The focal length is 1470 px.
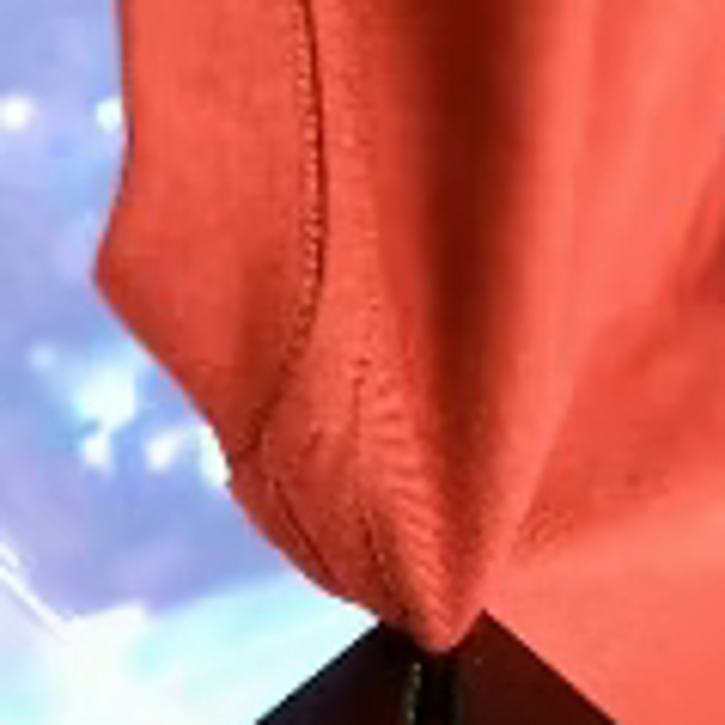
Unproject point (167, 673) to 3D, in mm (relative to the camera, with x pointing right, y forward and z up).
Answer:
(-33, 251, -53)

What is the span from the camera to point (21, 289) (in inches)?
8.71

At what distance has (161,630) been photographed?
0.815ft

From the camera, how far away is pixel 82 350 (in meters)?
0.23

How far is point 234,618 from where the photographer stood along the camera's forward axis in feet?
0.84

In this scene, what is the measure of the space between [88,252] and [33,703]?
0.245ft

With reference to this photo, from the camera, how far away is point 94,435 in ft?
0.76

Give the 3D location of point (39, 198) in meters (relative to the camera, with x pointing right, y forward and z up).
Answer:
(-0.047, 0.219, 0.024)

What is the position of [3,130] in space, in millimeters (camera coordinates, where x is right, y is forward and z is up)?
(-51, 214, 33)

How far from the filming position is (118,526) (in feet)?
0.79

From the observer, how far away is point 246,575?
10.01 inches

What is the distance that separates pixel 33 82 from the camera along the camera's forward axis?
0.21m

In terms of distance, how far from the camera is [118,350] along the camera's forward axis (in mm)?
232
